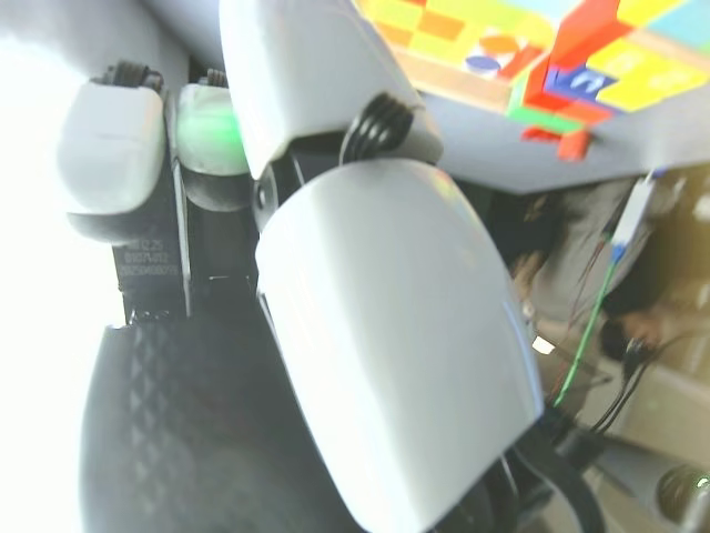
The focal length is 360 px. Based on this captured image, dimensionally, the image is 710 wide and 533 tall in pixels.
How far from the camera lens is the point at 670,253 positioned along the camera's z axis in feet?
4.257

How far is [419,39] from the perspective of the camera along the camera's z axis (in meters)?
0.280

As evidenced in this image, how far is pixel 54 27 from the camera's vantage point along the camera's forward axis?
9.49 inches

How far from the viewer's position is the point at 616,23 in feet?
0.534

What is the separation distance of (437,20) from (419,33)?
25mm

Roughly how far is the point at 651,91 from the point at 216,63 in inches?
18.47

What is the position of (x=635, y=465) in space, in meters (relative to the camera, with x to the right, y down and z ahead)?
(0.380, 0.247, 0.459)

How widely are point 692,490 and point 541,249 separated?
1118 millimetres

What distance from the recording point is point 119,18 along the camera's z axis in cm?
29.2

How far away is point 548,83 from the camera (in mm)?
240

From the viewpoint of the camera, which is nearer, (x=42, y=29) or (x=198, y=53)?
(x=42, y=29)

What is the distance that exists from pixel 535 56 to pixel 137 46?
14.12 inches

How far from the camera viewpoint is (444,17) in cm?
24.5

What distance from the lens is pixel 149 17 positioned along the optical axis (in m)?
0.339

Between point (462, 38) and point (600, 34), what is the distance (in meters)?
0.118

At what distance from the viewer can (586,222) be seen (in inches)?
48.71

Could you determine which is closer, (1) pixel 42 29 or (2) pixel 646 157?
(1) pixel 42 29

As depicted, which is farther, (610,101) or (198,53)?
(198,53)

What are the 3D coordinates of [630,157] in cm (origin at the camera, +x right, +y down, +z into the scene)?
(33.0, -15.6, 40.9)

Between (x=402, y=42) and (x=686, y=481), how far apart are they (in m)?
0.596

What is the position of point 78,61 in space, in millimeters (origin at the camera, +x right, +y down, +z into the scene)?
(-224, -179, 265)
